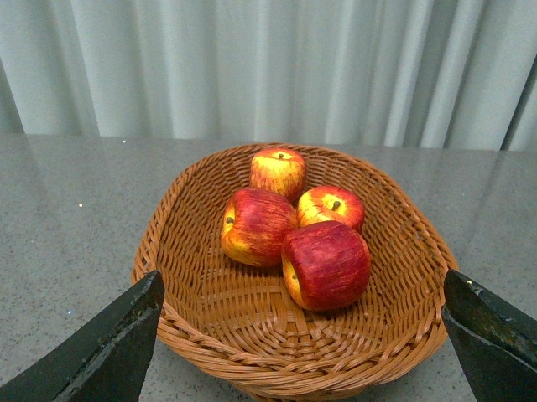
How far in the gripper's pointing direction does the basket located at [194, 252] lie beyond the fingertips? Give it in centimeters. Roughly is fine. 18 cm ahead.
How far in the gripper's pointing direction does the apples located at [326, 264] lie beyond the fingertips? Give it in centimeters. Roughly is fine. 11 cm ahead.
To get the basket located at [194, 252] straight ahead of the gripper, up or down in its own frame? Shift down.
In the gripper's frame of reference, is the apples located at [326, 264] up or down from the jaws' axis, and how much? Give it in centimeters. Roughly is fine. You'd move 8 cm down.
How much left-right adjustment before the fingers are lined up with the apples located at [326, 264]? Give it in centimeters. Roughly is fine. For the apples located at [326, 264]: 3 cm right.
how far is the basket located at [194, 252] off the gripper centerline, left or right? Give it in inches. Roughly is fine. From here, 3 in left.
